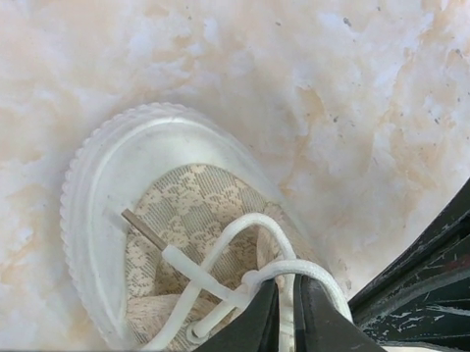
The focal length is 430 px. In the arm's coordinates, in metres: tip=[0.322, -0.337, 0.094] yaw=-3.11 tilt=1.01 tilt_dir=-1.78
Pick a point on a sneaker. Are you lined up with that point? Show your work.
Sneaker: pixel (164, 171)
Going straight down, the gripper lands at: (291, 285)
Offset right in the image ≈ -0.043 m
Offset up in the image ≈ 0.042 m
Image right, in the arm's axes = (cos(yaw), sin(yaw)) = (cos(-3.11), sin(-3.11)) = (-1.000, -0.032)
Image up, in the arm's axes = (-sin(yaw), cos(yaw)) = (0.032, -1.000)
Move = offset right · image right + offset up · image up = -0.043 · (-1.000, -0.032) + 0.042 · (0.032, -1.000) = (0.044, -0.041) m
New position = tip + move = (0.322, -0.337) + (0.044, -0.041) = (0.366, -0.378) m
Distance to move = √(0.044² + (-0.041)²) = 0.060 m
Lined up (within 0.02 m)? 0.060 ≥ 0.02, so no
